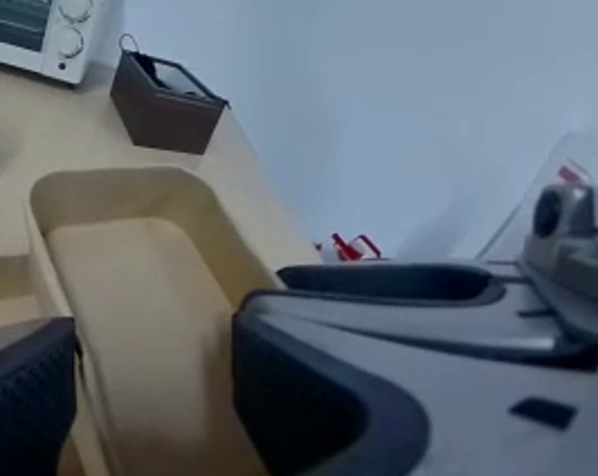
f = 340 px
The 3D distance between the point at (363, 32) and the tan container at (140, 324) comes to 98 cm.
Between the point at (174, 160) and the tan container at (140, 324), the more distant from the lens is the point at (174, 160).
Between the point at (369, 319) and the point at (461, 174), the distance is 153 cm.
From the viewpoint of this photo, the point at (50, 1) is 33 cm away.
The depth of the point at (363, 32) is 87 cm.
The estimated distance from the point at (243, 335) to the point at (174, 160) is 42 cm.
